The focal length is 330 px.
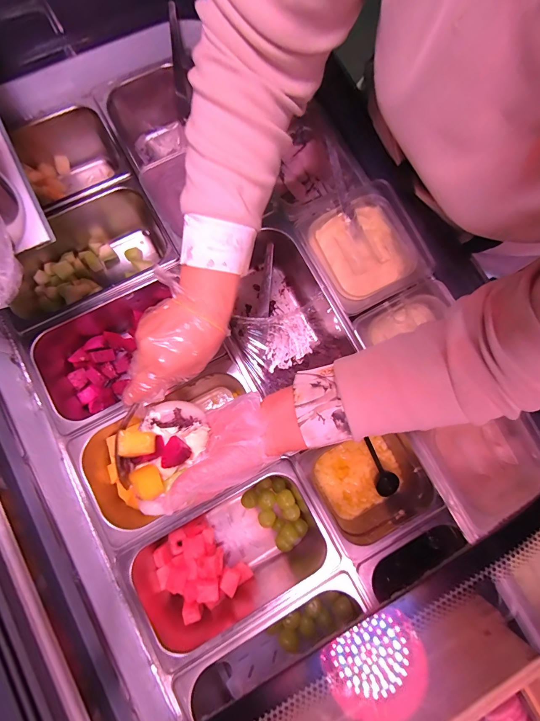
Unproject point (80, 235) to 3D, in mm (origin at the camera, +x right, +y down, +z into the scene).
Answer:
(-332, -218, 578)

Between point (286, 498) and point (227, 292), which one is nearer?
point (227, 292)

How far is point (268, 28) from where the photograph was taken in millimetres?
244

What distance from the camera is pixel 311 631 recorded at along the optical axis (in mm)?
491

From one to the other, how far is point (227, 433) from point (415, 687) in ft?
1.11

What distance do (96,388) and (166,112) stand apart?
533 mm

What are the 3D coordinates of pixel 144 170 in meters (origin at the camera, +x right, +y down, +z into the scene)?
(-0.195, -0.296, 0.515)

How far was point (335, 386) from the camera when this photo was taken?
1.105 ft

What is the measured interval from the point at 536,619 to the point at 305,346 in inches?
19.97

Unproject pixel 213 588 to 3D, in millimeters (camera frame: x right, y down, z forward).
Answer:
(-80, 321, 465)

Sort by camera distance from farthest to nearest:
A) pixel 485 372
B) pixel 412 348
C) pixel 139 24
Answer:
1. pixel 139 24
2. pixel 412 348
3. pixel 485 372

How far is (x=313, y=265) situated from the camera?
0.51 m

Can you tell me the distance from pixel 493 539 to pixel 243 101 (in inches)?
17.99

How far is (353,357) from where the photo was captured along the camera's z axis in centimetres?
36.3

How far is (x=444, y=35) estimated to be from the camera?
0.21 meters

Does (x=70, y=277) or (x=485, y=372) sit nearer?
(x=485, y=372)

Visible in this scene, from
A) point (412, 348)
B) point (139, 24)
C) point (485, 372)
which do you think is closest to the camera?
point (485, 372)

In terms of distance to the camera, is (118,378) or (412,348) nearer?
(412,348)

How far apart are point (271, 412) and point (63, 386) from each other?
372mm

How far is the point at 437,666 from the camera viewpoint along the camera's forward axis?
0.36 meters

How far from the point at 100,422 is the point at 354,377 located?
13.82 inches

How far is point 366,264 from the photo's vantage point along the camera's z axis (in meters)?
0.54

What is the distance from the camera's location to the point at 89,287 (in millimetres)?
563
